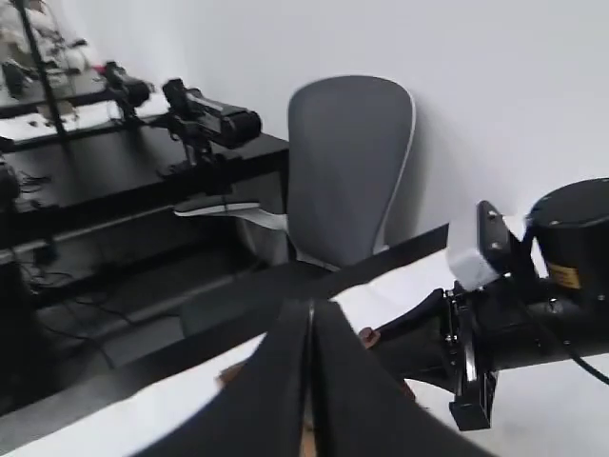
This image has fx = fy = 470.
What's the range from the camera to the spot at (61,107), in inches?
That's 86.5 inches.
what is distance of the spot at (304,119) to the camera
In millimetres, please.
The depth is 1276 millimetres.
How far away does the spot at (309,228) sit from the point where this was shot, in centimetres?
Its depth is about 132.0 centimetres.
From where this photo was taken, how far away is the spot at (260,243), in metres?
Depth: 2.159 metres.
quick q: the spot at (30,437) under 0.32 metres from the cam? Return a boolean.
False
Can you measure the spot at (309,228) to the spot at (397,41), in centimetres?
I get 54.5 centimetres.
